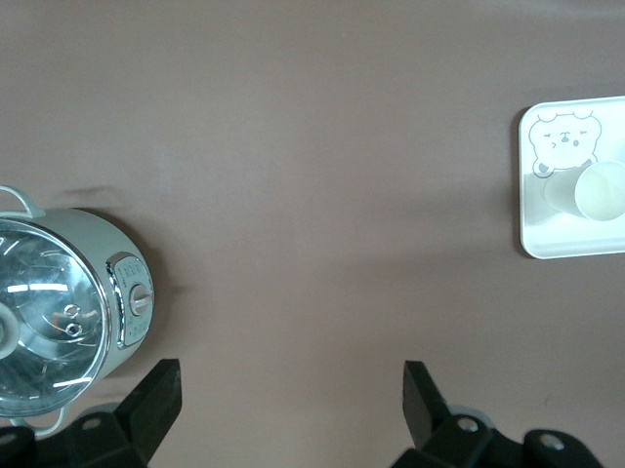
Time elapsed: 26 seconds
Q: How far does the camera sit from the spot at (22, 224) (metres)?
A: That's 0.415 metres.
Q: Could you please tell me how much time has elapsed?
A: 26 seconds
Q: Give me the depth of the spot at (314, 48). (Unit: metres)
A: Depth: 0.524 metres.
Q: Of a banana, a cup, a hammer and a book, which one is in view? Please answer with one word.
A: Cup
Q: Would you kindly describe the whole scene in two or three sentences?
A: The camera looks down on a smooth, greyish-brown surface that is mostly empty in the middle. On the left is a light-coloured pot with a transparent lid and a control knob, and on the right is a white tray with a cartoon animal drawing and a pale cup on it. Two black gripper fingers reach in from the bottom edge.
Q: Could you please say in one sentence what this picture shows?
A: A pale electric cooking pot with a clear lid and a white tray holding a small cup sit on a plain greyish surface, with black gripper fingers at the bottom edge.
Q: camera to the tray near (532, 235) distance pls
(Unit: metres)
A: It's about 0.550 metres away.
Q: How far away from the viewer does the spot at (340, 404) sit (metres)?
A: Somewhere near 0.584 metres.
